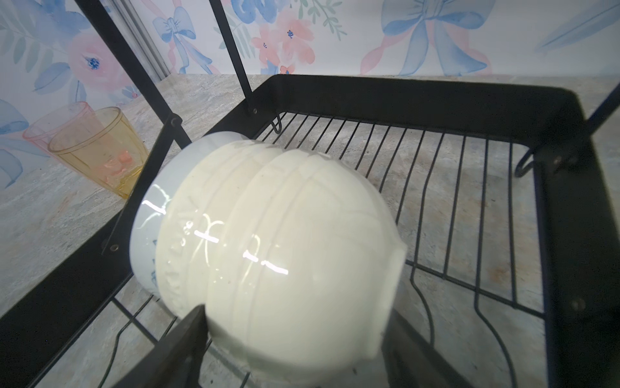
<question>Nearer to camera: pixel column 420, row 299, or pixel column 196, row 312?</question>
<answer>pixel column 196, row 312</answer>
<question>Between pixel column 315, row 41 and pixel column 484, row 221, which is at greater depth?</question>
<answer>pixel column 315, row 41</answer>
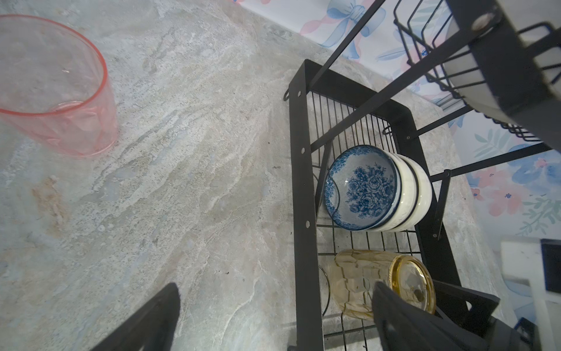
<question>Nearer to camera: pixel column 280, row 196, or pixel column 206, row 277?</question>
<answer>pixel column 206, row 277</answer>
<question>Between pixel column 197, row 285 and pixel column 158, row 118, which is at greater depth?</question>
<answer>pixel column 158, row 118</answer>
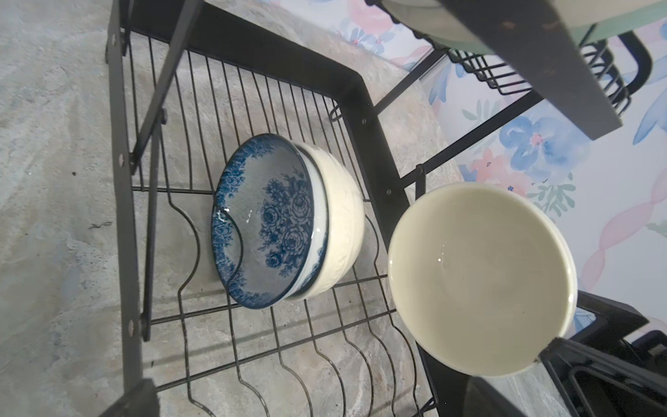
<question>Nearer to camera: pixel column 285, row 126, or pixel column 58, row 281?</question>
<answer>pixel column 58, row 281</answer>
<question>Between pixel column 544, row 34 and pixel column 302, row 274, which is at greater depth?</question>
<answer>pixel column 302, row 274</answer>
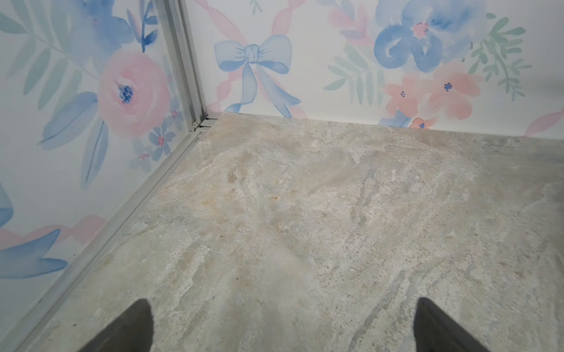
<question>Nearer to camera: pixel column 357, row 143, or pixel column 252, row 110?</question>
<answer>pixel column 357, row 143</answer>
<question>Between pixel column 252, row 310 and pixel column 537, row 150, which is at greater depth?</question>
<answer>pixel column 537, row 150</answer>
